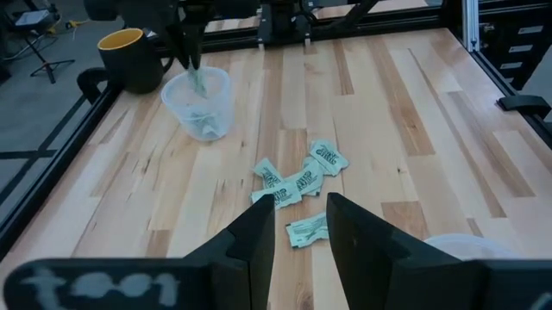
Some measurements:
Q1. How far would the fingers have to move in a straight line to touch the sachets at (297, 186)?
(A) 45.3 cm (B) 26.7 cm
A1. (B) 26.7 cm

